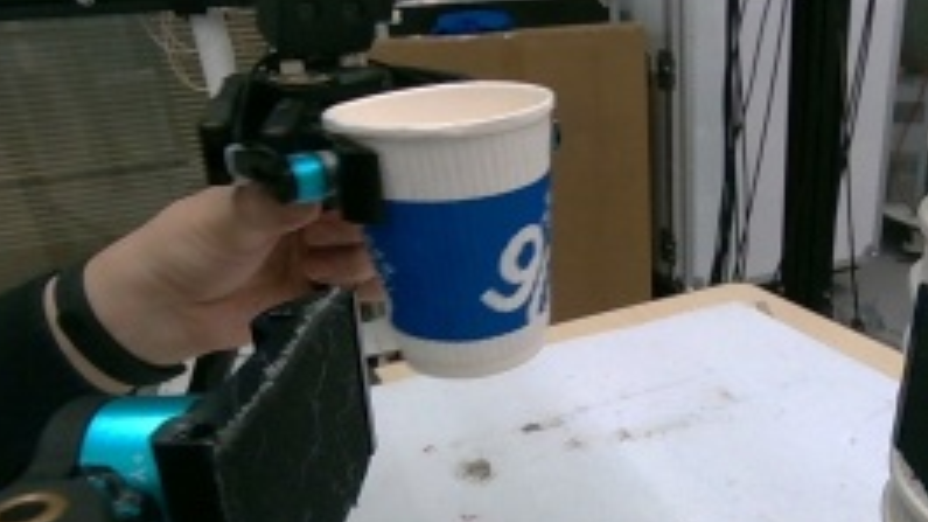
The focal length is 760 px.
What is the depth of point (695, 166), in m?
2.183
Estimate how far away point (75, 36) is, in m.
2.123
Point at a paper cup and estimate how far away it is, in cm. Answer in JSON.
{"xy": [456, 138], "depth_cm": 22.8}
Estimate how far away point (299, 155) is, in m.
0.236
